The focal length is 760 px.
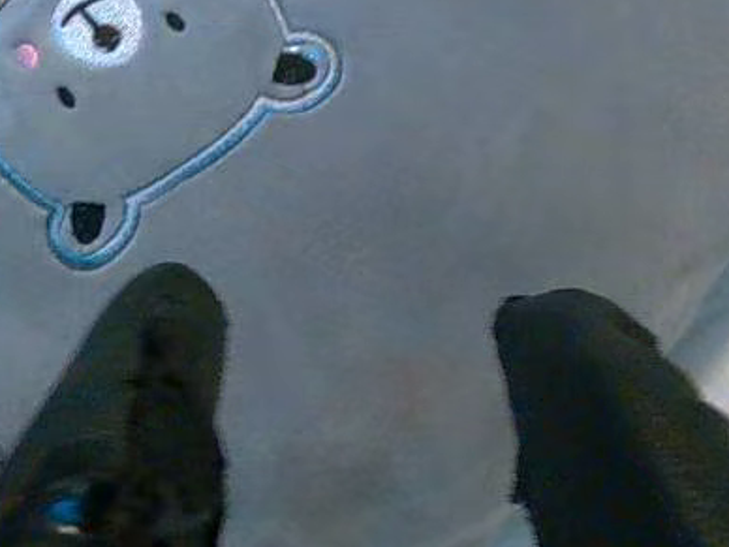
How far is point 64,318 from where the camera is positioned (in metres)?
0.156

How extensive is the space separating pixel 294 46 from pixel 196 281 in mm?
86

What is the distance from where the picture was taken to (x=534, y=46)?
18.6 cm

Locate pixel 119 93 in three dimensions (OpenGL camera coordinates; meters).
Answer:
(-0.054, 0.039, -0.161)

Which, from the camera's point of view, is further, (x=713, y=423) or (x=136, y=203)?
(x=136, y=203)

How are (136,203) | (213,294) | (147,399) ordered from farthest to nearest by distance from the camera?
(136,203), (213,294), (147,399)

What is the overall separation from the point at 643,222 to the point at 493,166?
0.049 meters

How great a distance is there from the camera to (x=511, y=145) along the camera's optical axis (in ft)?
0.594

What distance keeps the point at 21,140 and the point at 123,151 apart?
2.2 centimetres

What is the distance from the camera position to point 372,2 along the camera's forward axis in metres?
0.174

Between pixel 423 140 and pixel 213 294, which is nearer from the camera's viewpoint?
pixel 213 294

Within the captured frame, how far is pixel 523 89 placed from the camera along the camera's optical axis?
0.183 meters

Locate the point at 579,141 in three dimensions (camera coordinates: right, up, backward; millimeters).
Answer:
(52, 32, -190)

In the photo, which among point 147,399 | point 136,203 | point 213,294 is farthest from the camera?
point 136,203

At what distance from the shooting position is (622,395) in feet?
0.243

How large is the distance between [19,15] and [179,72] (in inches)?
1.57

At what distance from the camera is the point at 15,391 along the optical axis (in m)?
0.159

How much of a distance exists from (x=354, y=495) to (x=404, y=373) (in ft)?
0.093

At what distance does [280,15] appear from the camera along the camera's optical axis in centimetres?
16.8

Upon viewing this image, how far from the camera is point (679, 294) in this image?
0.215m

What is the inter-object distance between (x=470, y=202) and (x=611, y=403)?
0.348 ft

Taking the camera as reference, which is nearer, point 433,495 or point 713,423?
point 713,423

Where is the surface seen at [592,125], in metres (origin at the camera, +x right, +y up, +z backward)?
(0.056, 0.037, -0.192)
